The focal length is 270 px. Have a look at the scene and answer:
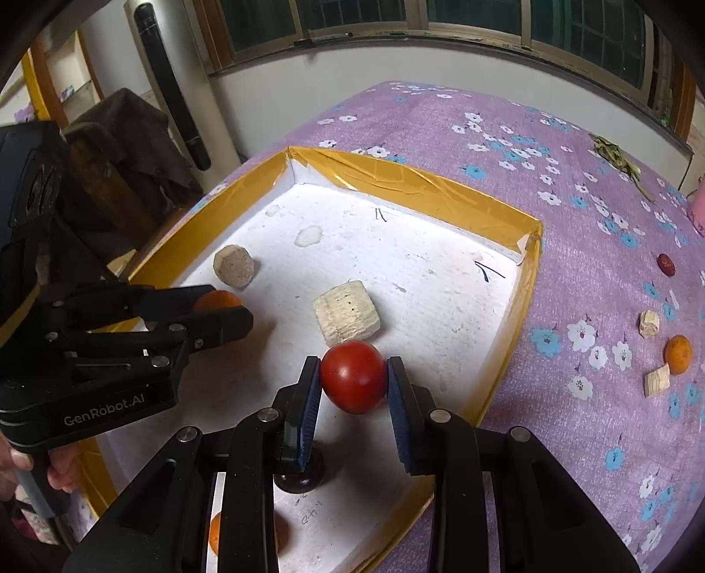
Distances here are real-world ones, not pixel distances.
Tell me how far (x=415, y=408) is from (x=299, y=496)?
0.082m

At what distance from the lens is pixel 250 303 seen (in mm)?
175

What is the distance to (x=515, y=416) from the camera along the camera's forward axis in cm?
11.2

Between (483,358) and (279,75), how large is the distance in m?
1.633

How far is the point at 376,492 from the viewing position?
103mm

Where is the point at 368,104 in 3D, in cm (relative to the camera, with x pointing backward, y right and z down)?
(-35.9, 2.9, -30.5)

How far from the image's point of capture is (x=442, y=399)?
125 millimetres

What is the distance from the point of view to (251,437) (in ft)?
0.210

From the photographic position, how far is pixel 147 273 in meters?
0.165

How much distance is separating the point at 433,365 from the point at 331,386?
60 mm

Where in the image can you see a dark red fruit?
(666, 263)

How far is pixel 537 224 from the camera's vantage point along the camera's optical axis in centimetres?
13.2

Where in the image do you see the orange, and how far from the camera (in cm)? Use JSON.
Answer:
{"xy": [216, 301], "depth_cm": 14.3}

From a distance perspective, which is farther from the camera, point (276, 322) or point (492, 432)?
point (276, 322)

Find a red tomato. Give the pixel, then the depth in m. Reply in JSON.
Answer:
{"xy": [354, 381], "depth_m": 0.102}

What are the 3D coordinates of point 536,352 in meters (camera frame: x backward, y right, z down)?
(-0.128, 0.108, 0.034)

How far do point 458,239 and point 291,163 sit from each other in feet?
0.545

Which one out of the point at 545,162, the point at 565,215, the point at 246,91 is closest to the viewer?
the point at 565,215

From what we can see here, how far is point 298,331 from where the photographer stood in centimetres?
15.8

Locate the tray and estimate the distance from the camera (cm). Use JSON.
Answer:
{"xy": [410, 181], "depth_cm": 18.0}

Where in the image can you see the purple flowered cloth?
[595,247]

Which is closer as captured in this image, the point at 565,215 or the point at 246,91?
the point at 565,215
